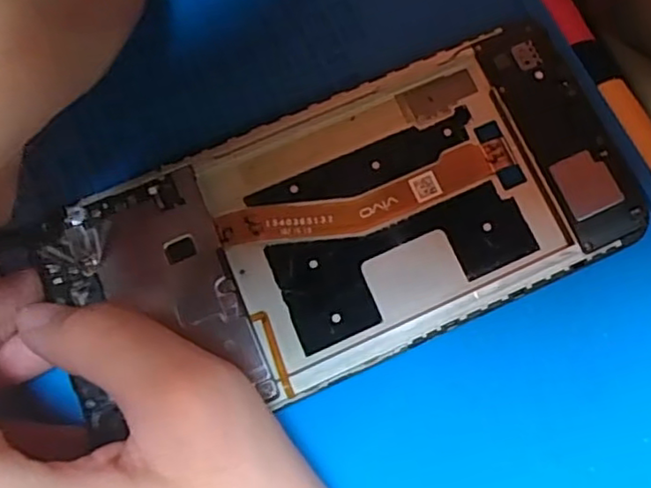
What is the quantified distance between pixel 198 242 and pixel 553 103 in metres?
0.102

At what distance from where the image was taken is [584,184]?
0.160m

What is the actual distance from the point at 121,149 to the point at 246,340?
0.065 metres

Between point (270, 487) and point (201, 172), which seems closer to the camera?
point (270, 487)

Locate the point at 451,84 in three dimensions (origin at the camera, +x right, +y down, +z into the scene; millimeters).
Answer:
(36, -46, 175)

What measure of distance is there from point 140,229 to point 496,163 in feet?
0.314

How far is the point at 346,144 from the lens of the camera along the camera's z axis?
175mm

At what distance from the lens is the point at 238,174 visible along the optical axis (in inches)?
6.94

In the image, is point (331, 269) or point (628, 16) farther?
point (628, 16)

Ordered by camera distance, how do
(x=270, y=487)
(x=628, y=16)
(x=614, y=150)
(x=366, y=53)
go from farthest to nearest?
(x=628, y=16) > (x=366, y=53) > (x=614, y=150) > (x=270, y=487)

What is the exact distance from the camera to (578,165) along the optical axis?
0.161m

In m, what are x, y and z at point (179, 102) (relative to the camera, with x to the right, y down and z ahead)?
(-0.041, -0.041, 0.185)

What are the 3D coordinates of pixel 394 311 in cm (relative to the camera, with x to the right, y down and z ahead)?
(1.8, 1.7, 16.4)

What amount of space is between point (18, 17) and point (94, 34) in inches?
0.65

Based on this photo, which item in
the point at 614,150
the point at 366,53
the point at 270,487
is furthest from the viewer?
the point at 366,53

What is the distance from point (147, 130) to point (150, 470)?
9.6cm

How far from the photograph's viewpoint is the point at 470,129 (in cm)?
17.1

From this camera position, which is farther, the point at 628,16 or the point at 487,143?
the point at 628,16

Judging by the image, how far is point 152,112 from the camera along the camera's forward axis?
0.185m

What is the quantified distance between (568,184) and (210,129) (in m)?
0.100

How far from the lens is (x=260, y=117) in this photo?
181 millimetres

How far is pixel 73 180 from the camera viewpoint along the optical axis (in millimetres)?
181

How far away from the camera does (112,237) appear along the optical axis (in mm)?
173
